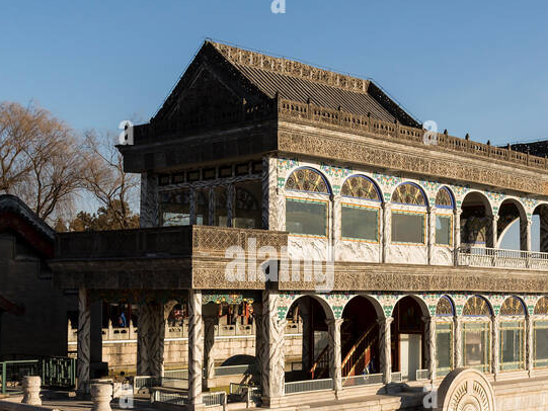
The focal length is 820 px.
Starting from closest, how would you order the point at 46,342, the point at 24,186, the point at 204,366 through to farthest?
1. the point at 204,366
2. the point at 46,342
3. the point at 24,186

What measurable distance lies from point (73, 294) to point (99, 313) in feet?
11.7

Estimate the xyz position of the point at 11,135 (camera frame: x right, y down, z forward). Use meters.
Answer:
(-18.14, -4.76, 57.85)

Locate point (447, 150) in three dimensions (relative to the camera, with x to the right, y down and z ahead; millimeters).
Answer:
(7176, -2230, 34385)

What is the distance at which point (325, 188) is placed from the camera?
29978mm

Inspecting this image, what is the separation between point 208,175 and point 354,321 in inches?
433

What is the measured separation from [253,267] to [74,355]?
14.3m

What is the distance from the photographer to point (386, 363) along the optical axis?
31.9m

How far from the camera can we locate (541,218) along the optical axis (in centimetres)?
4227

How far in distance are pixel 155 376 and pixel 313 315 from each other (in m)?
8.49

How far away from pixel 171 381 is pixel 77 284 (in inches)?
191

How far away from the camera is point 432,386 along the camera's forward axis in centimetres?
3292

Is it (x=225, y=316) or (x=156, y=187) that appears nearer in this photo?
(x=156, y=187)

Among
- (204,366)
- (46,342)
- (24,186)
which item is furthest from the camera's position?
(24,186)

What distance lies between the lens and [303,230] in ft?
95.5

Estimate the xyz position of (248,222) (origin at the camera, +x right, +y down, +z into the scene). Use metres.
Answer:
(-1.02, 0.71, 33.23)

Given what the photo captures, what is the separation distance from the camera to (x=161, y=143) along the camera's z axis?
32.0 metres

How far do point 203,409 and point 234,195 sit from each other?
933 centimetres

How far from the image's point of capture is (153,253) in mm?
26441

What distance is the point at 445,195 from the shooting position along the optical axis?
115ft

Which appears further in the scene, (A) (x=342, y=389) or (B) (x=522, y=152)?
(B) (x=522, y=152)

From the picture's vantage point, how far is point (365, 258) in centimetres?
3121

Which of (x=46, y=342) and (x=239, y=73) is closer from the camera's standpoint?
(x=239, y=73)
